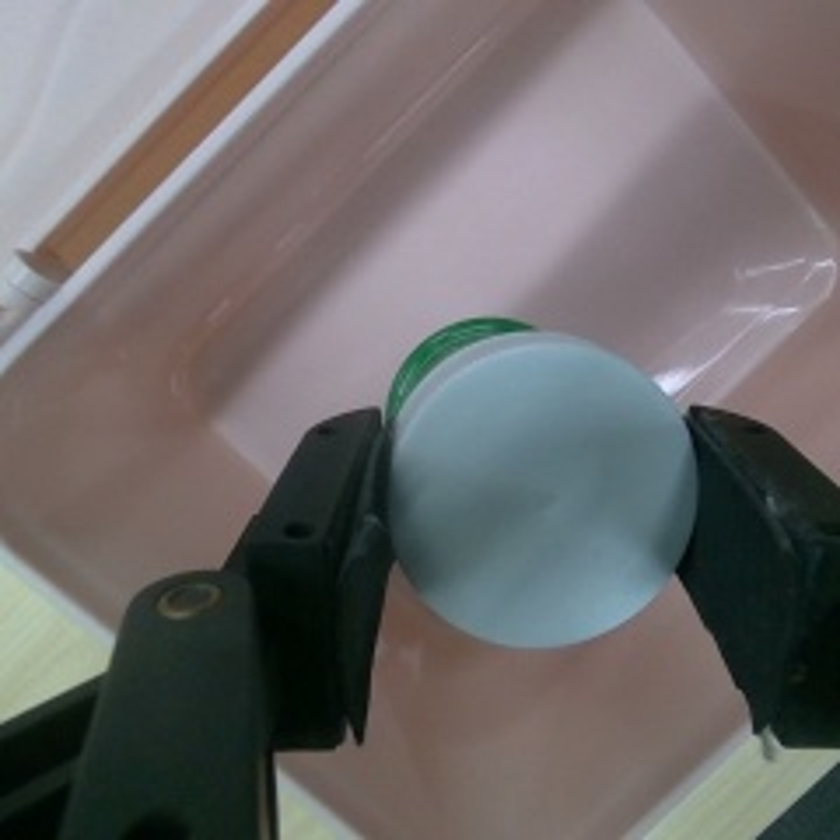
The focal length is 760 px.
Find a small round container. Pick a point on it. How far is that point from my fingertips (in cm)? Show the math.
Where the fingertips would meet: at (527, 471), depth: about 11.4 cm
Small round container: at (537, 488), depth: about 9.4 cm
Ahead = object depth - fingertip depth = 9.4 - 11.4 = -2.0 cm
Right of the fingertips: about 0.0 cm
Down from the fingertips: about 0.1 cm
Distance = sqrt(ahead^2 + right^2 + down^2) = sqrt((-2.0)^2 + 0.0^2 + 0.1^2) = 2.0 cm
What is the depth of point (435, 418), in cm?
9.2
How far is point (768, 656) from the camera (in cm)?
7.8
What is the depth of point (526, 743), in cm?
21.0
